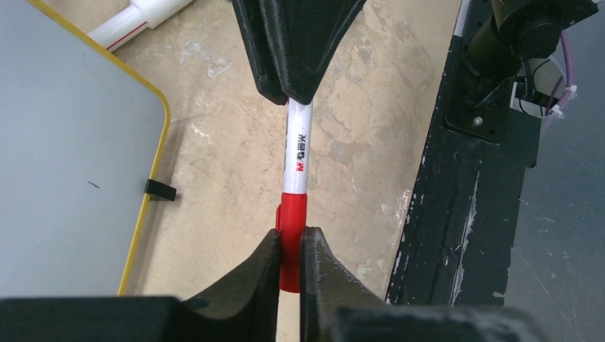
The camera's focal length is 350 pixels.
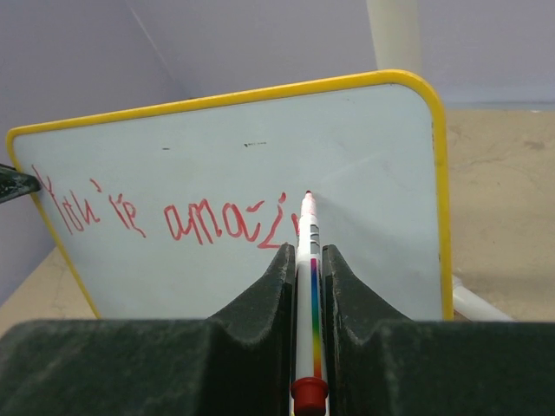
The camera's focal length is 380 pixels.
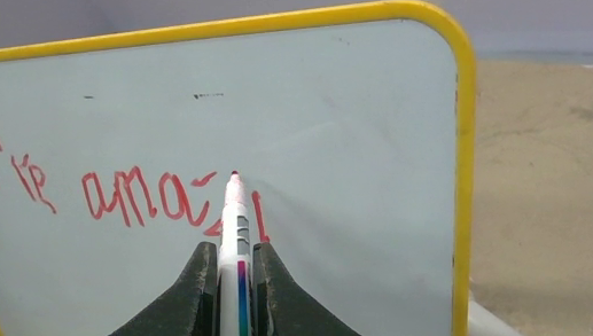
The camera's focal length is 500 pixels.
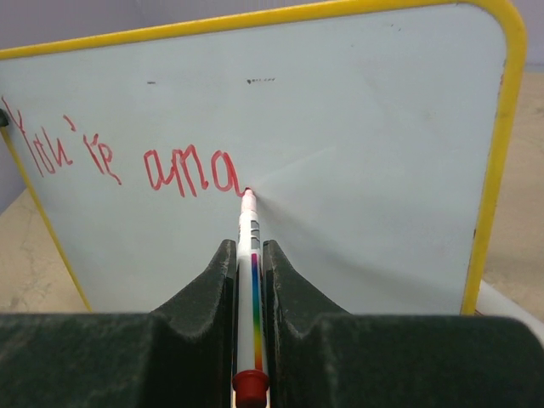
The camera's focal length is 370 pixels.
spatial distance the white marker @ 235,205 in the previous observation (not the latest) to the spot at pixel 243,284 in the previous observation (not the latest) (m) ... 0.06
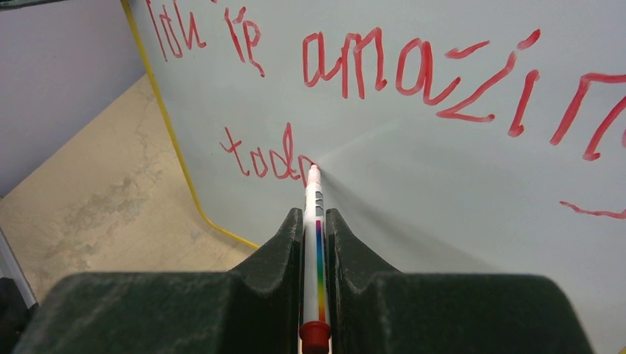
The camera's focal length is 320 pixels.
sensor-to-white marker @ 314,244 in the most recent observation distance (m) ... 0.13
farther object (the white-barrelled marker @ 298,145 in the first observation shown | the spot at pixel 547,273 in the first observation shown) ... spot at pixel 547,273 in the first observation shown
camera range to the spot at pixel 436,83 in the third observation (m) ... 0.18
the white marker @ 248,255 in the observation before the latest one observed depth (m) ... 0.14
